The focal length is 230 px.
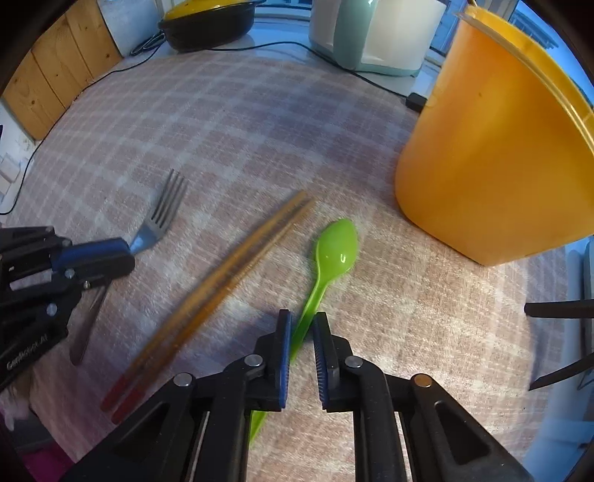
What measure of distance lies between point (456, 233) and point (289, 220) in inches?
4.40

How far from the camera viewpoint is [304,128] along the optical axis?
6.52 inches

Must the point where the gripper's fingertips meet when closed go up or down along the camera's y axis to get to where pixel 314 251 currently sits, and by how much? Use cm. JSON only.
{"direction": "up", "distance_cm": 4.1}

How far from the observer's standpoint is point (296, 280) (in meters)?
0.133

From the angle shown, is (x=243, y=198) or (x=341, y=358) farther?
(x=243, y=198)

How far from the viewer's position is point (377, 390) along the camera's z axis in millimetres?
63

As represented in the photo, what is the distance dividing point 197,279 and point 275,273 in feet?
0.159

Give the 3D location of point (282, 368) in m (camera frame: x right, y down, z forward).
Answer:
(-0.006, 0.041, 0.077)

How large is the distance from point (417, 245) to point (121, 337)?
0.706 ft

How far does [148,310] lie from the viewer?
0.121 metres

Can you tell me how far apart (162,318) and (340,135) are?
0.188 m

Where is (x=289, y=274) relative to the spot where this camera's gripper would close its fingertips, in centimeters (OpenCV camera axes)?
(-0.7, -2.7, 0.4)

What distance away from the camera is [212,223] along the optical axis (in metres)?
0.139

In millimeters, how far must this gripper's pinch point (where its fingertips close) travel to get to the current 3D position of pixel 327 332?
31

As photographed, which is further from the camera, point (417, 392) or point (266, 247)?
point (266, 247)

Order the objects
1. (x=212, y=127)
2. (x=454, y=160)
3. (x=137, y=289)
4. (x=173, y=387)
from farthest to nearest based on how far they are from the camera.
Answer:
(x=212, y=127) > (x=137, y=289) > (x=454, y=160) > (x=173, y=387)

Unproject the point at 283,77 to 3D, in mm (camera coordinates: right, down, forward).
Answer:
(-17, -194, 188)

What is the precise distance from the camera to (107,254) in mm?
105

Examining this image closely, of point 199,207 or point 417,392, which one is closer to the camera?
point 417,392

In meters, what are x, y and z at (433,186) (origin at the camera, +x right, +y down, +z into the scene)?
(0.075, -0.040, 0.107)

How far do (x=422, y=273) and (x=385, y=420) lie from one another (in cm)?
11.3

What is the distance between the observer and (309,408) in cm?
11.3

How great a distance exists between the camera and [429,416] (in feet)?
0.162

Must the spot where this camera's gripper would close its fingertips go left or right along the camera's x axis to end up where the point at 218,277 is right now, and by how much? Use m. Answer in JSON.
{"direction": "left", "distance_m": 0.048}

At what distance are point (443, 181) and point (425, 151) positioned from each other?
0.84 inches

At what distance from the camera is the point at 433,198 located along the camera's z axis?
113 mm

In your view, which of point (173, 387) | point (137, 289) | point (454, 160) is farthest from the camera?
point (137, 289)
